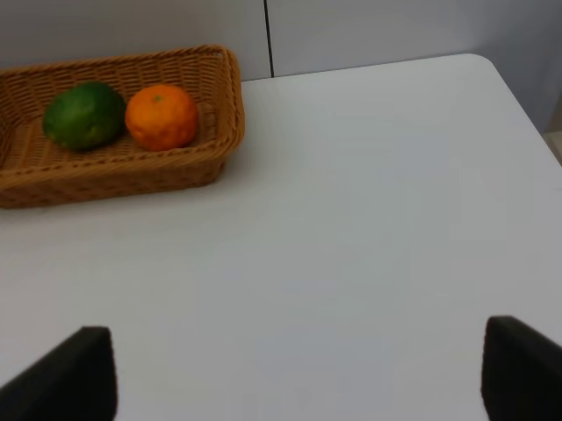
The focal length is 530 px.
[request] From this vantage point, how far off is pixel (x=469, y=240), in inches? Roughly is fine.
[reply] 19 inches.
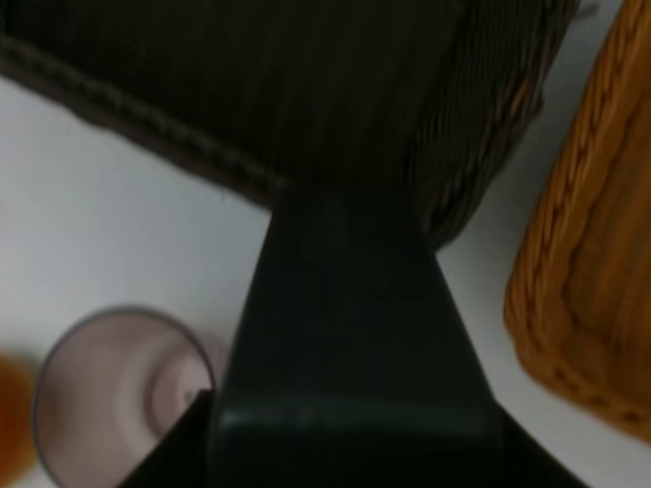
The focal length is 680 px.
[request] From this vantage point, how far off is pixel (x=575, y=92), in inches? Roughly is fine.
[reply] 15 inches.
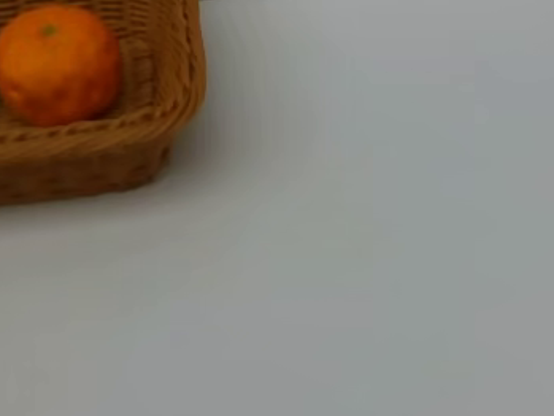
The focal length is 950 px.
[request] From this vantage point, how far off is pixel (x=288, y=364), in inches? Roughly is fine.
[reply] 18 inches.
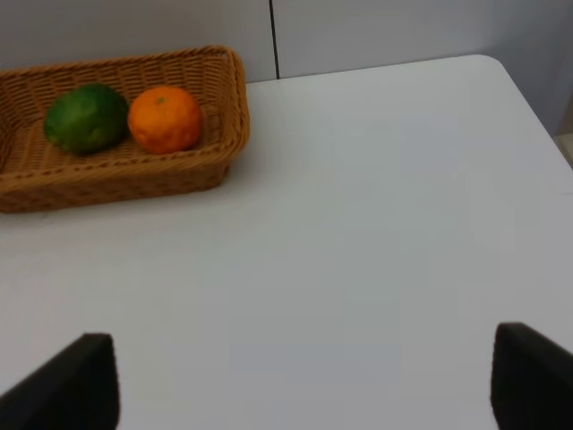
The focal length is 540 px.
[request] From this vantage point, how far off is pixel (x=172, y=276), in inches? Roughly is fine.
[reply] 19 inches.
